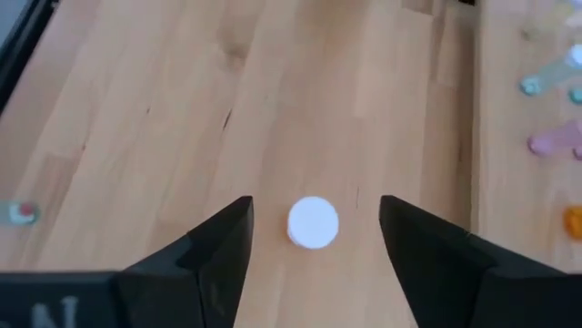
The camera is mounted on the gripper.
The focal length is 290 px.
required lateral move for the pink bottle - right
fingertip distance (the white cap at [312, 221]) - 15 cm
